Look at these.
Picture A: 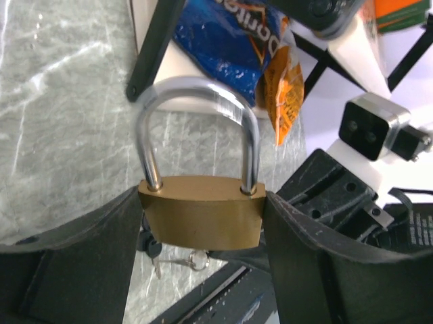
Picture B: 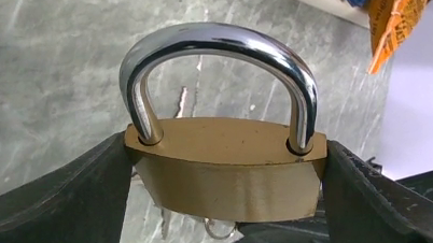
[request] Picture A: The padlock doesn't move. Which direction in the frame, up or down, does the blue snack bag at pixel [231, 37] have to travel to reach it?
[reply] down
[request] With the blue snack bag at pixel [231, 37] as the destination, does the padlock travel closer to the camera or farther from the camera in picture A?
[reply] farther
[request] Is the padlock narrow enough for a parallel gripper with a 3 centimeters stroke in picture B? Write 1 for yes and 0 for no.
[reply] 0
